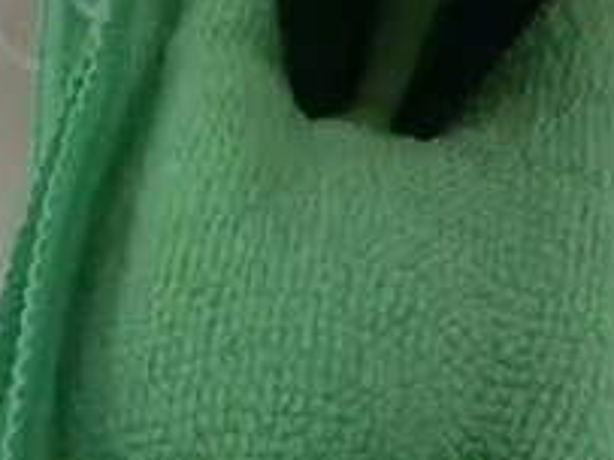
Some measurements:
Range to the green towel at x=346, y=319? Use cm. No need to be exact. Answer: around 10 centimetres
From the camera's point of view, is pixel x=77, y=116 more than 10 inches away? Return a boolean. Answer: false
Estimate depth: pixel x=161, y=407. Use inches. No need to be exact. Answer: around 4 inches
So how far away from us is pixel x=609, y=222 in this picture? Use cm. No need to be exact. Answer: around 11 centimetres
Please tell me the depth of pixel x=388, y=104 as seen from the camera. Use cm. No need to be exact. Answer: around 12 centimetres
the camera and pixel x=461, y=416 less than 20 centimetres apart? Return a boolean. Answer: true
